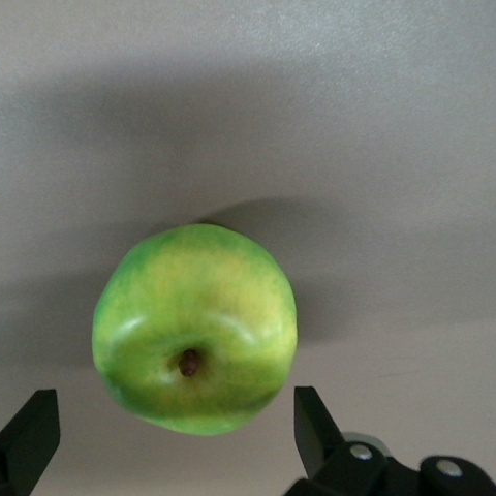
Q1. What planar nudge makes the fingers point straight at the apple at pixel (195,329) (meters)?
A1. 0.008 right / 0.036 up

Q2. Find the distance between the apple at pixel (195,329) and the camera. Use meters.
A2. 0.136

